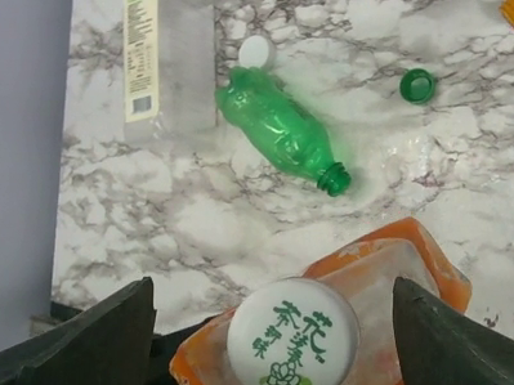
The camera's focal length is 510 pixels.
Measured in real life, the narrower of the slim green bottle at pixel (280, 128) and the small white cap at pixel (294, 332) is the small white cap.
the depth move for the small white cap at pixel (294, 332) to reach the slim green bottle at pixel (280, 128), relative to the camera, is farther
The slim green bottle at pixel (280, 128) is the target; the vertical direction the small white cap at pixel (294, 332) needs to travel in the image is up.
